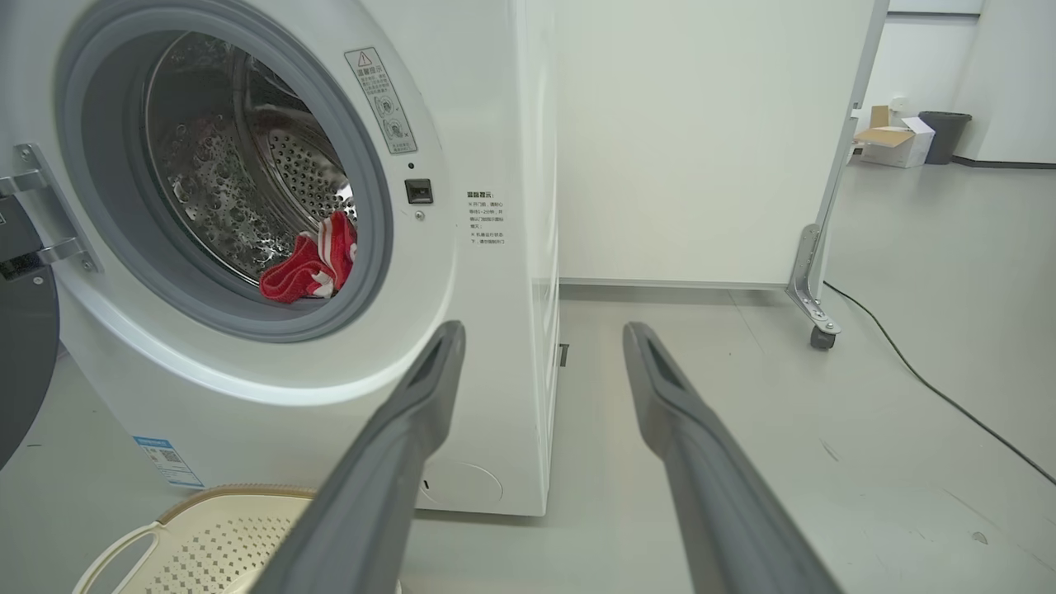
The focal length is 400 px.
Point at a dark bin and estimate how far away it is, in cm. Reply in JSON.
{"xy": [947, 122], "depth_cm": 212.8}
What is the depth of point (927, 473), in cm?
57.3
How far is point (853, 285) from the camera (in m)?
1.073
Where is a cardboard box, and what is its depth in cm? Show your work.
Pixel: (896, 147)
Edges: (866, 130), (926, 152)
Size in pixels = √((926 − 866)² + (152 − 130)²) = 64 px
Real size ≈ 36.5 cm
Depth = focal length × real size / size in pixels = 400 × 36.5 / 64 = 228.1 cm
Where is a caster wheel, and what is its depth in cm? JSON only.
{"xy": [822, 341], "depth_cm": 83.4}
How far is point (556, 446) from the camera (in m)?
0.666
